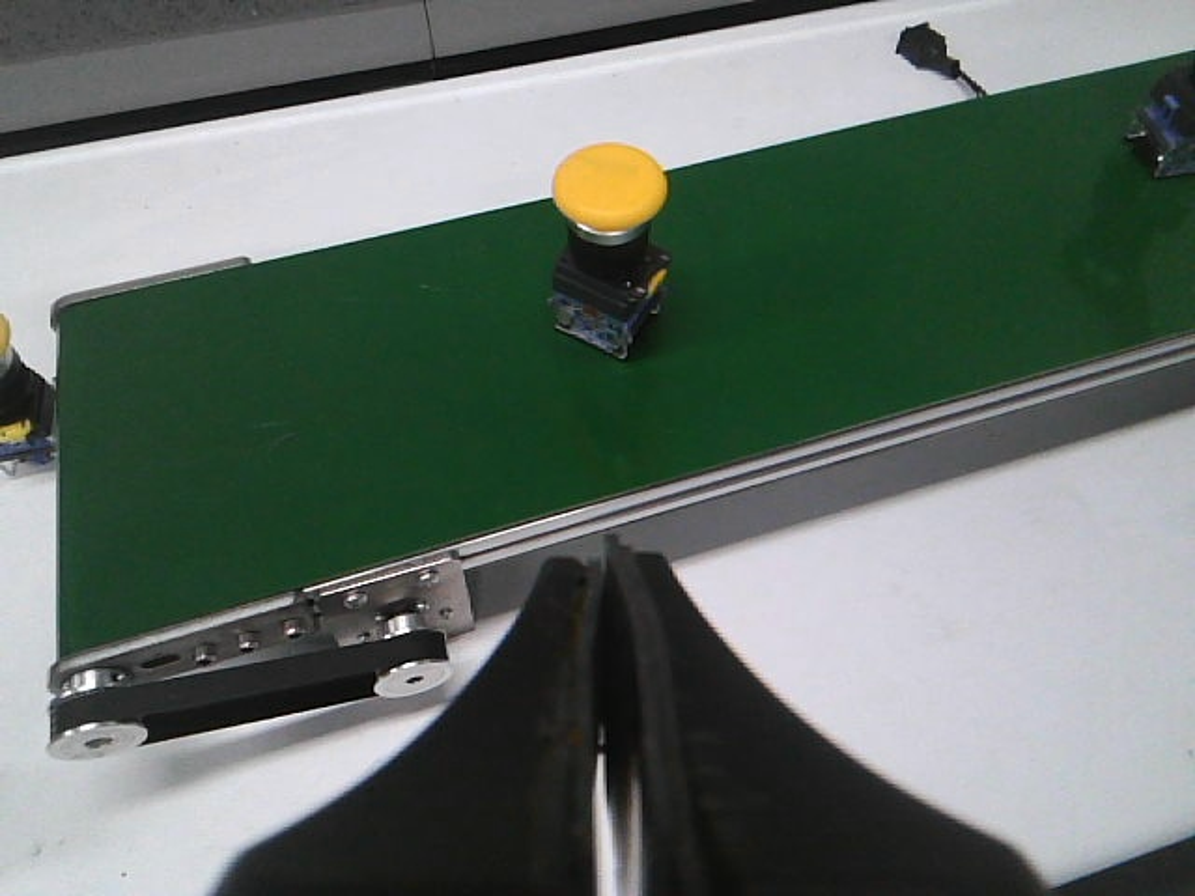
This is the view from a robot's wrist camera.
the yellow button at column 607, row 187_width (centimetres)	3.6
